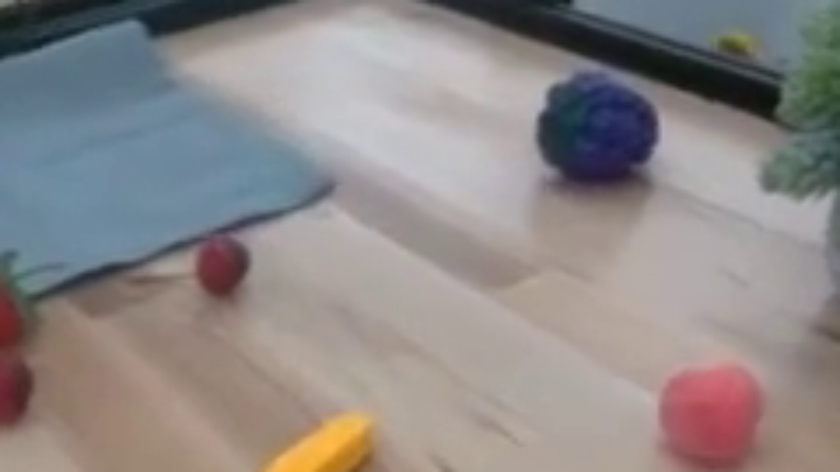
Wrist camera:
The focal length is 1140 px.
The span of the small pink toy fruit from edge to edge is three centimetres.
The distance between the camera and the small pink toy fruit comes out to thirty-five centimetres.
